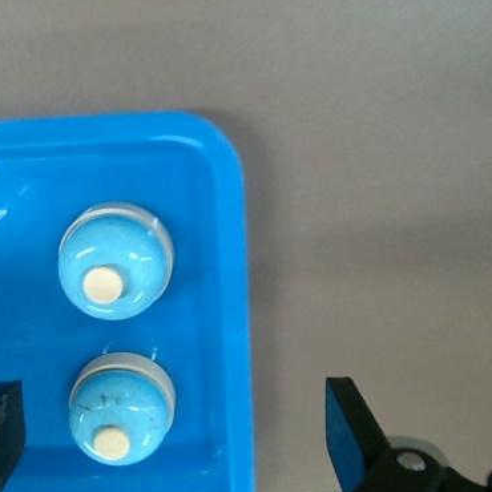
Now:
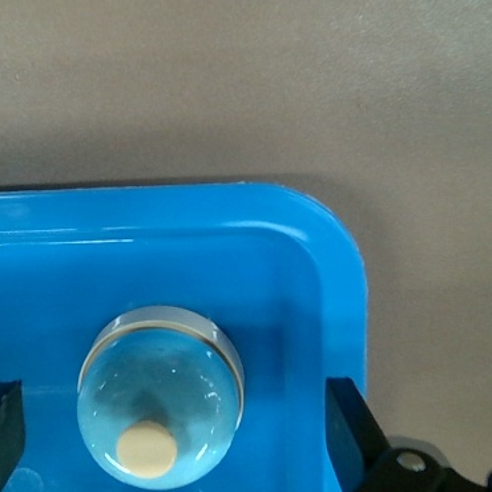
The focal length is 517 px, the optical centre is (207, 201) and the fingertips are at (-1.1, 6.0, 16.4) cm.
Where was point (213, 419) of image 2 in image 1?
[148, 274]
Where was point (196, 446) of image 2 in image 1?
[136, 290]
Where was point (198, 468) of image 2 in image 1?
[138, 305]
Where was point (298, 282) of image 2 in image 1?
[206, 183]
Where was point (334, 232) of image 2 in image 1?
[220, 143]
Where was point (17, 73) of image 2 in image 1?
[11, 41]
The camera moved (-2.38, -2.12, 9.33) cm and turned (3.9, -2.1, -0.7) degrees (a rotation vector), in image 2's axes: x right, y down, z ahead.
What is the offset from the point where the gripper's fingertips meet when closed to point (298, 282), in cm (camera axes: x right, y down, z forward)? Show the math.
In image 1: (206, 183)
Lens distortion: small
With the camera's turn undone = (206, 183) rotated by (-3.9, 2.1, 0.7) degrees = (225, 218)
Parallax in x = 225 − 298 = -73 px
Pixels from centre = 225 − 207 = 18 px
Depth = (focal length × move right − pixels from centre × move ahead) / parallax = (517 × (-2.38) − 18 × 9.33) / (-73) = (-1230.46 − 167.94) / (-73) = -1398.4 / (-73) = 19.2 cm
Right of the camera = (x − centre x) × depth / focal length = (298 − 207) × 19.2 / 517 = 3.4 cm
Down from the camera = (y − centre y) × depth / focal length = (282 − 201) × 19.2 / 517 = 3.0 cm
From the fingertips = (right, down, depth) − fingertips = (3.4, 3.0, 19.2) − (-1.1, 6.0, 16.4) = (4.5, -3.0, 2.8) cm
Between the fingers? no
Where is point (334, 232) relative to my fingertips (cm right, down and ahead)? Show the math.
In image 1: (220, 143)
Lens distortion: small
With the camera's turn undone = (220, 143) rotated by (-3.9, 2.1, 0.7) degrees = (239, 179)
Parallax in x = 239 − 334 = -95 px
Pixels from centre = 239 − 207 = 32 px
Depth = (focal length × move right − pixels from centre × move ahead) / parallax = (517 × (-2.38) − 32 × 9.33) / (-95) = (-1230.46 − 298.56) / (-95) = -1529.02 / (-95) = 16.1 cm
Right of the camera = (x − centre x) × depth / focal length = (334 − 207) × 16.1 / 517 = 4.0 cm
Down from the camera = (y − centre y) × depth / focal length = (232 − 201) × 16.1 / 517 = 1.0 cm
From the fingertips = (right, down, depth) − fingertips = (4.0, 1.0, 16.1) − (-1.1, 6.0, 16.4) = (5.1, -5.0, -0.3) cm
Between the fingers? no
